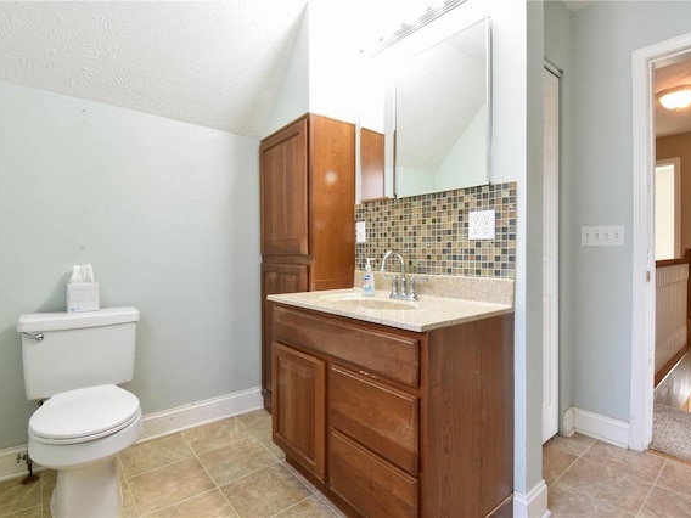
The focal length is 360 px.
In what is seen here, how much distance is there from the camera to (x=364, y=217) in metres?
2.09

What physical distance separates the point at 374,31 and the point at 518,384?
200cm

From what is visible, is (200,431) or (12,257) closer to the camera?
(12,257)

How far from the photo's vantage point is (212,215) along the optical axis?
2287 mm

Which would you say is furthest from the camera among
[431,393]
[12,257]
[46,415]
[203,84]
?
[203,84]

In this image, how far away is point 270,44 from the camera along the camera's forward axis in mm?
2028

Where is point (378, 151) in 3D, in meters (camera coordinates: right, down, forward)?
(0.19, -0.61, 2.01)

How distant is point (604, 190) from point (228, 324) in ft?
7.91

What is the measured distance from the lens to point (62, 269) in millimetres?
1826

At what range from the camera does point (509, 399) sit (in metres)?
1.37

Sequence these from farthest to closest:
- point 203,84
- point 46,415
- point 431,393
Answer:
1. point 203,84
2. point 46,415
3. point 431,393

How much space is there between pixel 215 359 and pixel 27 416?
0.93 m

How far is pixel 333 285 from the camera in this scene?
2.10 metres

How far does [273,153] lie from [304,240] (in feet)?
2.28

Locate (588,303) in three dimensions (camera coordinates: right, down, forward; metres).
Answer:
(1.40, 0.26, 2.05)

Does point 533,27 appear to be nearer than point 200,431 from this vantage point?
Yes

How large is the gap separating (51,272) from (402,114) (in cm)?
198

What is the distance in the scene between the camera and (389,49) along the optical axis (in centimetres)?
197

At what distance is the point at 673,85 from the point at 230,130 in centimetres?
346

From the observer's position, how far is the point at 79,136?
1863mm

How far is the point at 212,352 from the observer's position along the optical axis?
2312 millimetres

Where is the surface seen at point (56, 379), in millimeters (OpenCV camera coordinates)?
(-1332, 559, 1639)

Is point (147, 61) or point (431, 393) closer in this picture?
point (431, 393)
